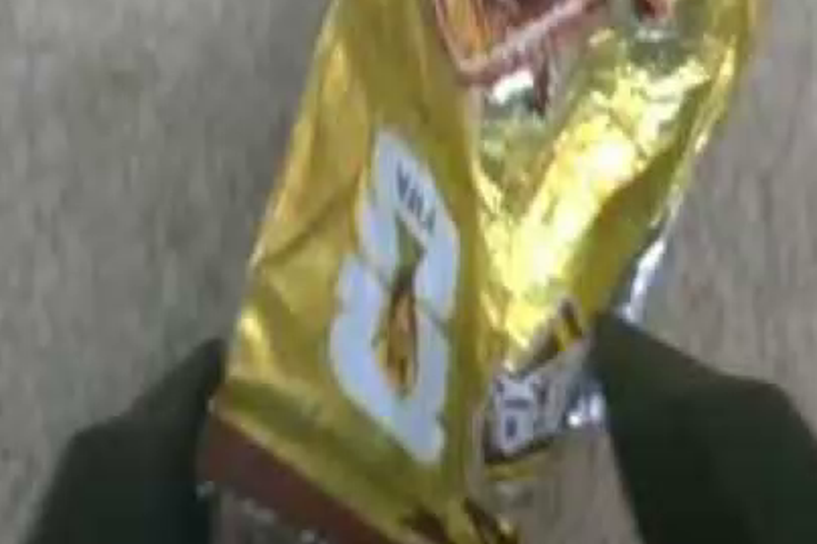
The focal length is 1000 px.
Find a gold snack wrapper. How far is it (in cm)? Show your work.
Position in the image: (538, 31)
Edge pixels: (325, 21), (712, 127)
Size in the image = √((712 − 325)² + (127 − 21)²) = 401 px
Physical size ≈ 6.1 cm
Depth = focal length × physical size ÷ size in the image = 1000 × 6.1 ÷ 401 = 15.2 cm
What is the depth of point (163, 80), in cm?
15.2
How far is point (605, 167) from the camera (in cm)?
14.6
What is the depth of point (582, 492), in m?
0.15
